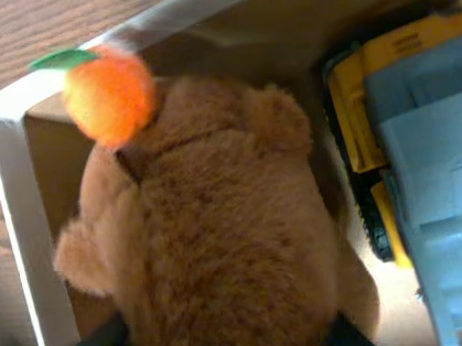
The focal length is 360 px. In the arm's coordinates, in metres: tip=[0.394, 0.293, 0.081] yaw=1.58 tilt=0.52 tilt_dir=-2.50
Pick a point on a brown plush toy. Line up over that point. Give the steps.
Brown plush toy: pixel (222, 242)
Going straight down, the gripper lands at: (227, 317)
Error right in the picture ≈ 0.005 m
Error up in the picture ≈ 0.024 m
Picture right, in the arm's axes = (cos(yaw), sin(yaw)) = (cos(1.58), sin(1.58)) = (-0.009, 1.000)
Picture up, in the arm's axes = (-sin(yaw), cos(yaw)) = (-1.000, -0.009)
Move = error right · picture right + error up · picture up = 0.005 · (-0.009, 1.000) + 0.024 · (-1.000, -0.009) = (-0.024, 0.005) m
Goal = tip + move = (0.394, 0.293) + (-0.024, 0.005) = (0.370, 0.298) m
Length of the move = √((-0.024)² + 0.005²) = 0.025 m
Lined up before the move (within 0.02 m)? 0.025 ≥ 0.02, so no
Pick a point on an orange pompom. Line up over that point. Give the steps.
Orange pompom: pixel (108, 94)
Going straight down, the gripper lands at: (227, 317)
Error right in the picture ≈ -0.023 m
Error up in the picture ≈ 0.056 m
Picture right, in the arm's axes = (cos(yaw), sin(yaw)) = (cos(1.58), sin(1.58)) = (-0.009, 1.000)
Picture up, in the arm's axes = (-sin(yaw), cos(yaw)) = (-1.000, -0.009)
Move = error right · picture right + error up · picture up = -0.023 · (-0.009, 1.000) + 0.056 · (-1.000, -0.009) = (-0.056, -0.024) m
Goal = tip + move = (0.394, 0.293) + (-0.056, -0.024) = (0.338, 0.269) m
Length of the move = √((-0.056)² + (-0.024)²) = 0.061 m
Lined up before the move (within 0.02 m)? 0.061 ≥ 0.02, so no
